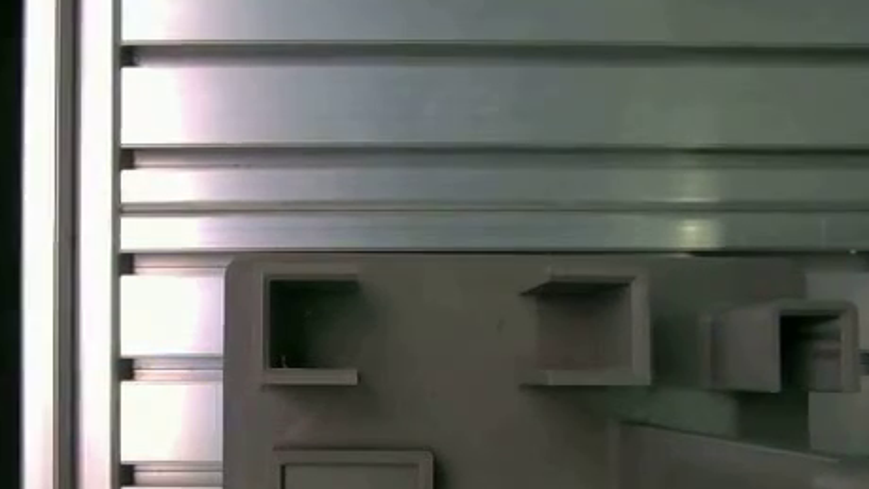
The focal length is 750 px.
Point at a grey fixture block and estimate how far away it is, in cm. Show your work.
Pixel: (314, 476)
Edges: (276, 475), (433, 475)
Size in pixels = 433 - 276 = 157 px
Physical size: about 5.5 cm
Depth = focal length * physical size / size in pixels = 750 * 5.5 / 157 = 26.3 cm
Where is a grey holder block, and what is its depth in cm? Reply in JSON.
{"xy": [750, 363], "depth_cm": 24.8}
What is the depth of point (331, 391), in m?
0.275
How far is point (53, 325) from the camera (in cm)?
28.0
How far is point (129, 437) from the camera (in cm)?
28.2
